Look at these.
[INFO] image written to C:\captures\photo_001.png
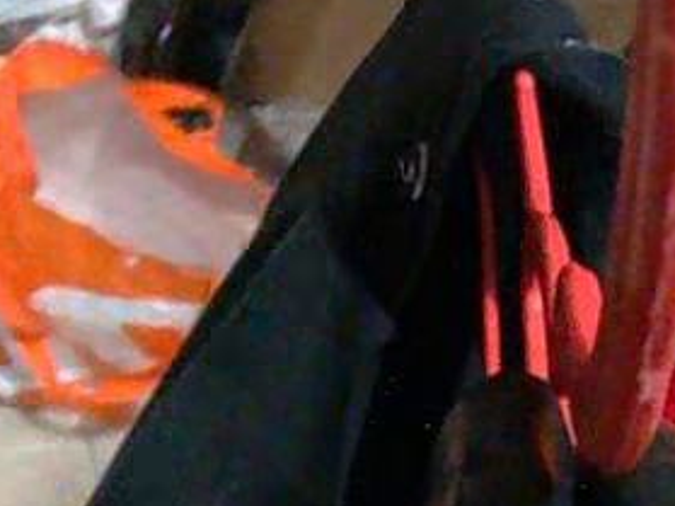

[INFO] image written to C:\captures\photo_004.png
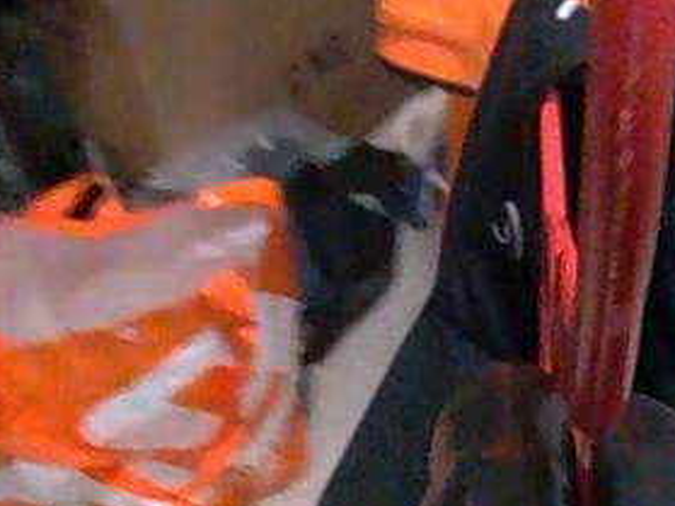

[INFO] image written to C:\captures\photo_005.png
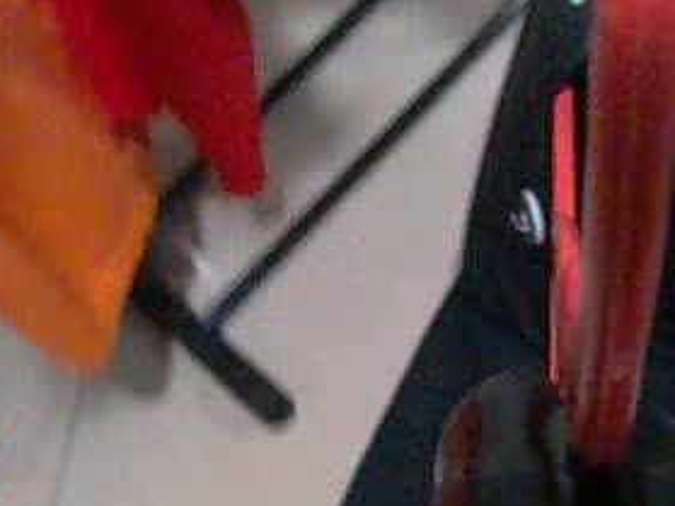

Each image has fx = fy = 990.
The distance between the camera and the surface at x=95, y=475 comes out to eight hundred ninety-nine millimetres.
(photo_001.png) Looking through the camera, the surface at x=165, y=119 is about eight hundred thirty-nine millimetres away.
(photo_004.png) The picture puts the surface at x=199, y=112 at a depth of one thousand fifty-one millimetres.
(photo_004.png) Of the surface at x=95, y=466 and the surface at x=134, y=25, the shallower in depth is the surface at x=95, y=466.
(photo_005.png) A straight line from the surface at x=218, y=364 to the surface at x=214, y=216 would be one hundred fifty-five millimetres long.
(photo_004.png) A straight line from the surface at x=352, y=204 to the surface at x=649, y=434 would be nine hundred seventy-nine millimetres long.
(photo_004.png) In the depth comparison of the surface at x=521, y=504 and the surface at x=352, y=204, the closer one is the surface at x=521, y=504.
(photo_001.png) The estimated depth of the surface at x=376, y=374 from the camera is one hundred sixty-seven millimetres.
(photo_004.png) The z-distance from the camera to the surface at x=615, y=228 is sixty-six millimetres.
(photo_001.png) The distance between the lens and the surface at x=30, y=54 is eight hundred twenty-four millimetres.
